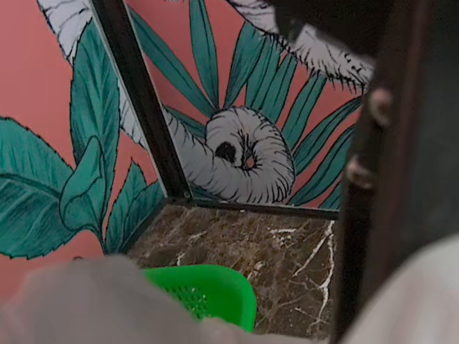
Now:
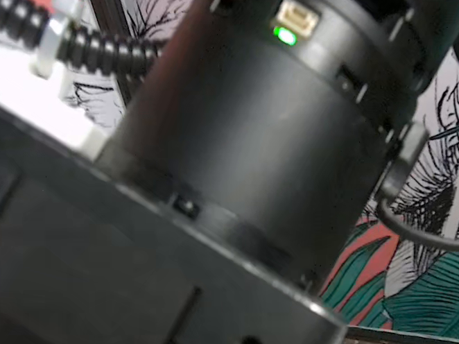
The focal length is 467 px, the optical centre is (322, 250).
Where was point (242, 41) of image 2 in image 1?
moved
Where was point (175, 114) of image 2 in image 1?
moved
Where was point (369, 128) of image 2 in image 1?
moved
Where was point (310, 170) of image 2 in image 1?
moved
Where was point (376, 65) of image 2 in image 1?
moved
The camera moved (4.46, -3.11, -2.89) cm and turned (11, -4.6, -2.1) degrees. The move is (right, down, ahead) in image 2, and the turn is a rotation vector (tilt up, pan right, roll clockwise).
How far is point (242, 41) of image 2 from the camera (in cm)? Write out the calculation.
In image 1: it moved, so can't triangulate
Estimated depth ~ 7.5 cm
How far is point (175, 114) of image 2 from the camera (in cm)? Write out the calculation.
In image 1: it moved, so can't triangulate
Estimated depth ~ 7.4 cm
